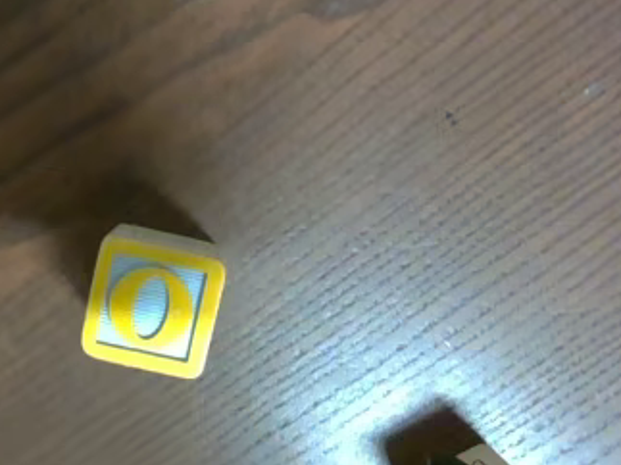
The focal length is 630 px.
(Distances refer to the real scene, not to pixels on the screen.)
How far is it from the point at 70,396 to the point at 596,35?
0.576ft

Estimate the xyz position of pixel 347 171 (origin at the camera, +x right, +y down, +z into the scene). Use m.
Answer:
(0.009, -0.016, 0.177)

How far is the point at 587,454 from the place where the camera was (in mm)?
201

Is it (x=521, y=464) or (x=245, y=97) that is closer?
(x=245, y=97)

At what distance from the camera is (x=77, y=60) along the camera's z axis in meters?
0.160

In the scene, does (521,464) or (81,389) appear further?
(521,464)

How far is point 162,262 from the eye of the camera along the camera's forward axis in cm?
14.0

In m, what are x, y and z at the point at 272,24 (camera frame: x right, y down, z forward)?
(-0.011, -0.055, 0.169)

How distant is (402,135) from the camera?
7.06 inches

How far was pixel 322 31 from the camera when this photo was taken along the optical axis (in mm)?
172

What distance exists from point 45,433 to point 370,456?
96 mm

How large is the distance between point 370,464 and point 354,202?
0.078 m

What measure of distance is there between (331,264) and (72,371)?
0.263 ft

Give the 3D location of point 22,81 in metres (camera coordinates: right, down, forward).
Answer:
(-0.077, -0.041, 0.158)

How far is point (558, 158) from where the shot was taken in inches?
7.41

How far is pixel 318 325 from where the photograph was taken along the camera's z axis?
0.181 m

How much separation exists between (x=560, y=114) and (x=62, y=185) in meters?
0.137

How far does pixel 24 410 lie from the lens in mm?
167

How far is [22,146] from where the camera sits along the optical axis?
160 millimetres

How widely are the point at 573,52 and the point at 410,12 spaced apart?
46 millimetres
